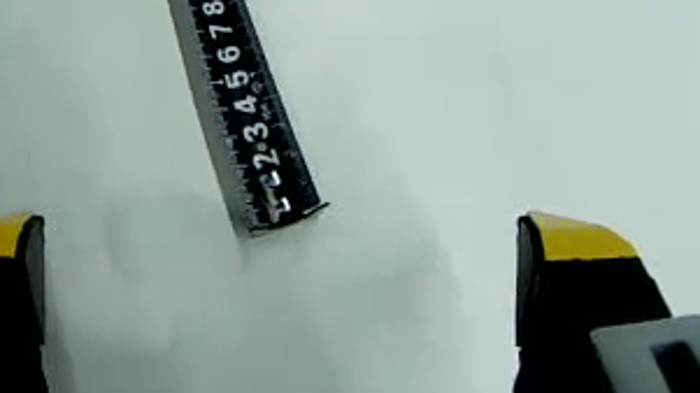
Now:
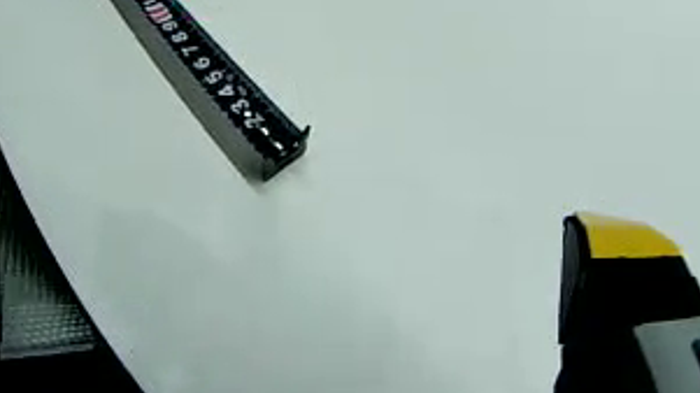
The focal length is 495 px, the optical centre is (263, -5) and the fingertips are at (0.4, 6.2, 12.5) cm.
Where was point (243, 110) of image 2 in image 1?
[257, 139]
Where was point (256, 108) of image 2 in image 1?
[275, 143]
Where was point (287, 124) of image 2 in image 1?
[305, 182]
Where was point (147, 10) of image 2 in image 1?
out of view
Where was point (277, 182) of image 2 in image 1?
[269, 242]
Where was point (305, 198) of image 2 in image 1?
[298, 273]
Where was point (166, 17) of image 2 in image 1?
out of view
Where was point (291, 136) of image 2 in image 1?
[305, 198]
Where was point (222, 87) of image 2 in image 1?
[242, 97]
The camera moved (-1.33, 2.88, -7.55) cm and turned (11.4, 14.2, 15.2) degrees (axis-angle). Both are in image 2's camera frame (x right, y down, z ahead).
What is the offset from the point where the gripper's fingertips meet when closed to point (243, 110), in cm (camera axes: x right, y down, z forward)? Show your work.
In image 1: (257, 139)
Lens distortion: small
Corrected for the turn = (257, 139) rotated by (-11.4, -14.2, -15.2) degrees = (184, 272)
Shift in y = 272 - 110 = 162 px
Pixels from centre = 272 - (-5) = 277 px
Depth = (focal length * move down - pixels from centre * move ahead) / shift = (495 * 2.88 - 277 * (-7.55)) / 162 = (1425.6 - (-2091.35)) / 162 = 3516.95 / 162 = 21.7 cm
Right of the camera ≈ -0.9 cm
Down from the camera ≈ 5.2 cm
From the fingertips = (right, down, depth) - fingertips = (-0.9, 5.2, 21.7) - (0.4, 6.2, 12.5) = (-1.3, -1.0, 9.2) cm
Would closing now pinch that exact spot? no
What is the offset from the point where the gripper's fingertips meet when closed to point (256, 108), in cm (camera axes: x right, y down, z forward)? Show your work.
In image 1: (275, 143)
Lens distortion: small
Corrected for the turn = (275, 143) rotated by (-11.4, -14.2, -15.2) degrees = (204, 269)
Shift in y = 269 - 108 = 161 px
Pixels from centre = 269 - (-5) = 274 px
Depth = (focal length * move down - pixels from centre * move ahead) / shift = (495 * 2.88 - 274 * (-7.55)) / 161 = (1425.6 - (-2068.7)) / 161 = 3494.3 / 161 = 21.7 cm
Right of the camera = (x - centre x) * depth / focal length = (256 - 263) * 21.7 / 495 = -0.3 cm
Down from the camera = (y - centre y) * depth / focal length = (108 - (-5)) * 21.7 / 495 = 5.0 cm
From the fingertips = (right, down, depth) - fingertips = (-0.3, 5.0, 21.7) - (0.4, 6.2, 12.5) = (-0.7, -1.2, 9.2) cm
Would closing now pinch that exact spot? no
